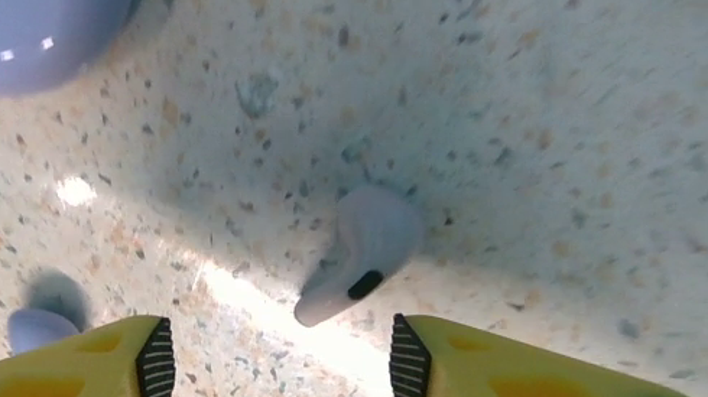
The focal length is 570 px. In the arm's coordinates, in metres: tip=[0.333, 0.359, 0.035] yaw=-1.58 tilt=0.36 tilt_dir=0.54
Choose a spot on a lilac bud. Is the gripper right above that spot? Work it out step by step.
Lilac bud: at (364, 250)
Spot straight below the gripper: (302, 284)
Offset right in the picture ≈ 0.013 m
Offset up in the picture ≈ 0.010 m
Picture right, in the arm's axes = (cos(yaw), sin(yaw)) = (cos(-1.58), sin(-1.58)) = (-0.009, -1.000)
Picture up, in the arm's axes = (-sin(yaw), cos(yaw)) = (1.000, -0.009)
Move = offset right × picture right + offset up × picture up = 0.013 × (-0.009, -1.000) + 0.010 × (1.000, -0.009) = (0.010, -0.013) m
Target = tip + move = (0.333, 0.359) + (0.010, -0.013) = (0.343, 0.346) m
Distance to move = √(0.010² + (-0.013)²) = 0.016 m
Lined up (within 0.02 m)? 0.016 < 0.02, so yes
